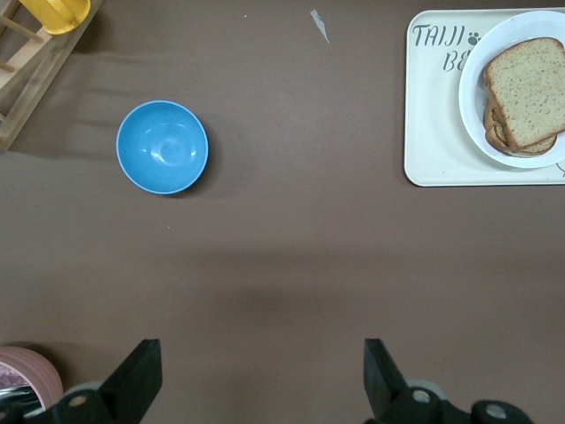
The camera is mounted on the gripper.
(1) Determine the distance from the spot at pixel (x=42, y=393) to the spot at pixel (x=440, y=306). In millimetres, please.
Solution: 640
(2) What's the z-distance of the spot at pixel (x=311, y=60) from the camera in millimetres?
Solution: 537
(3) Along the viewing direction, how far away is the spot at pixel (x=385, y=32) in millimetres?
Solution: 531
(4) How far do you reckon the spot at pixel (x=311, y=60) is from the spot at pixel (x=413, y=55) in millimetres?
Solution: 160
